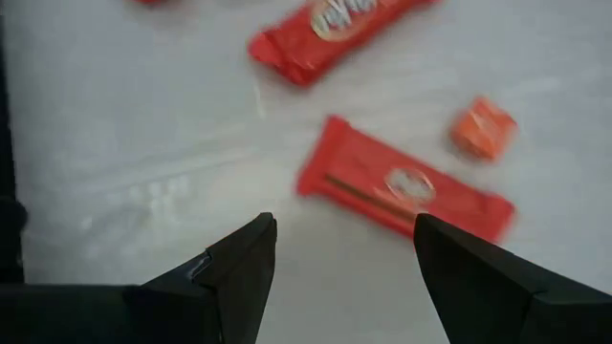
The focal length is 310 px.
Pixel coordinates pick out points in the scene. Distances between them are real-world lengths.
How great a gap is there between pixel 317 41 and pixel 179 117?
0.246 ft

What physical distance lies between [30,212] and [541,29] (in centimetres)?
26.3

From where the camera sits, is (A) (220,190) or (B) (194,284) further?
(A) (220,190)

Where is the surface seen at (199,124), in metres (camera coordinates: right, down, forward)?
(-0.053, -0.024, 0.149)

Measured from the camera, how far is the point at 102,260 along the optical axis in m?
0.142

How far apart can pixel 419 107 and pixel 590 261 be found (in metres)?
0.103

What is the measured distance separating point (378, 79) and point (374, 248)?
3.15 inches

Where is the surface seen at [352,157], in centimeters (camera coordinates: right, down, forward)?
(2.0, -0.8, 14.2)

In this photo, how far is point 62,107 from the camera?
0.495ft

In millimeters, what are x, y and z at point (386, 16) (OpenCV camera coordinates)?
(36, -74, 144)

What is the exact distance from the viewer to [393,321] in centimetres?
13.7

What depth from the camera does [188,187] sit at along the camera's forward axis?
0.145 metres

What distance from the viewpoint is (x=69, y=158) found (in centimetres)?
14.8

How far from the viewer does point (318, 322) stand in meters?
0.137

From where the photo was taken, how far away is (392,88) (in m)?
0.148

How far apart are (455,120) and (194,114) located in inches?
4.91

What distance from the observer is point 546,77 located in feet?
0.484

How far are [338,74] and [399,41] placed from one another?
34 millimetres

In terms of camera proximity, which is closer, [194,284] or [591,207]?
[194,284]

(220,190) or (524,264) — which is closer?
(524,264)

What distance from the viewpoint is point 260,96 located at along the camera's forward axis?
0.149 metres
